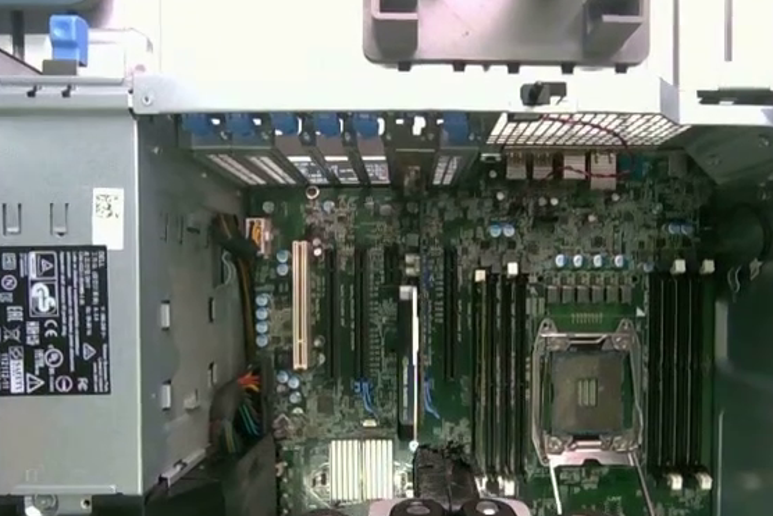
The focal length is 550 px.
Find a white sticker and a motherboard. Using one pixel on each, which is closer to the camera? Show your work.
White sticker: pixel (107, 207), depth ≈ 23.4 cm
Motherboard: pixel (512, 316), depth ≈ 38.0 cm
Depths: 23.4 < 38.0
Closer: white sticker
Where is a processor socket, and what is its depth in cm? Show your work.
Location: (587, 374)
Edge pixels: (586, 333), (586, 461)
Apparent size = 461 − 333 = 128 px
Physical size ≈ 8.8 cm
Depth = focal length × physical size ÷ apparent size = 550 × 8.8 ÷ 128 = 37.8 cm
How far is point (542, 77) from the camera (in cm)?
23.1
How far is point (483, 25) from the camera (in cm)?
39.4
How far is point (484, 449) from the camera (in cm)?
38.0
